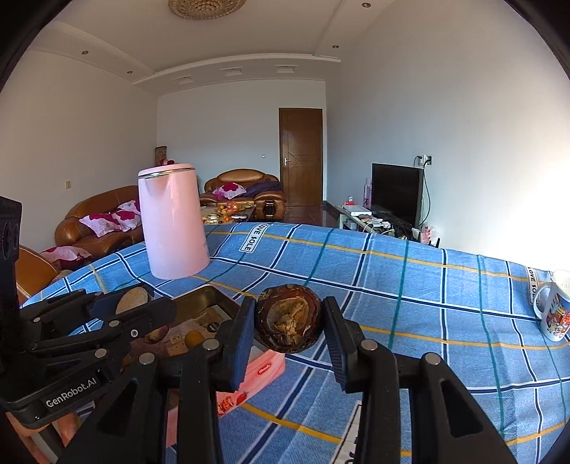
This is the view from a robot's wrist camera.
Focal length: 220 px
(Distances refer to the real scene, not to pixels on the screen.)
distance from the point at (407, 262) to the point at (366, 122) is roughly 2.59 metres
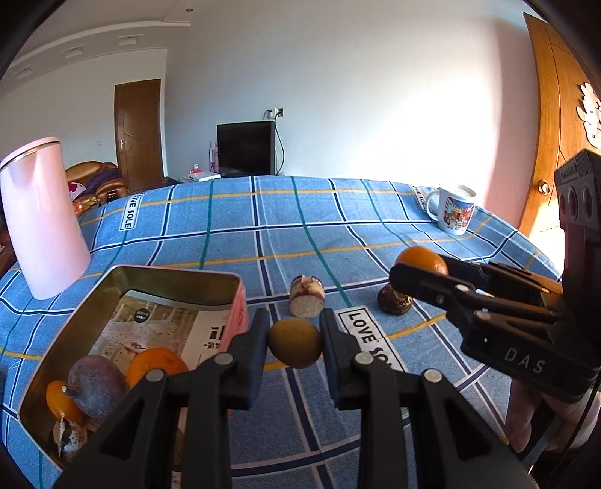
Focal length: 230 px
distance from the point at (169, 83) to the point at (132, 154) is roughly 1.42 metres
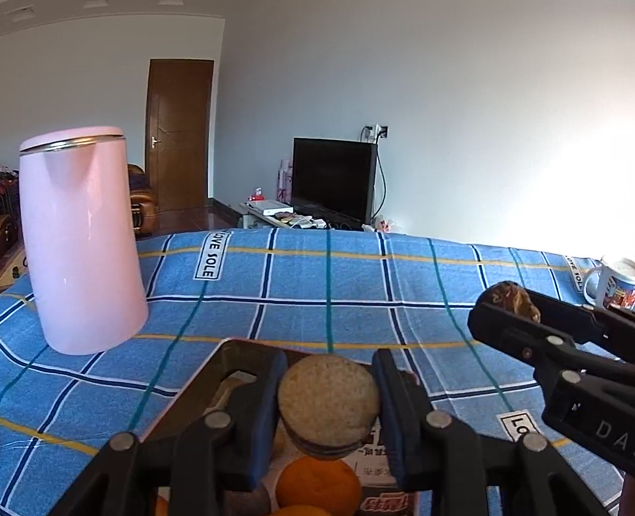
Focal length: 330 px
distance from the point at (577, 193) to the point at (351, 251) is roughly 1.09 metres
